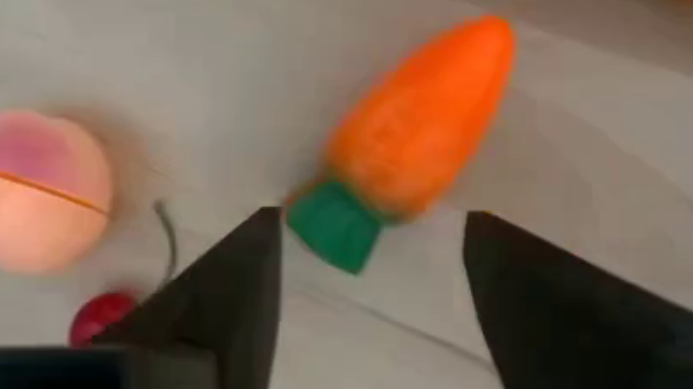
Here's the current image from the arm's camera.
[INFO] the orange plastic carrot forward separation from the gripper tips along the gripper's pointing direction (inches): 2.6
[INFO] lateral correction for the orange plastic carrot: right
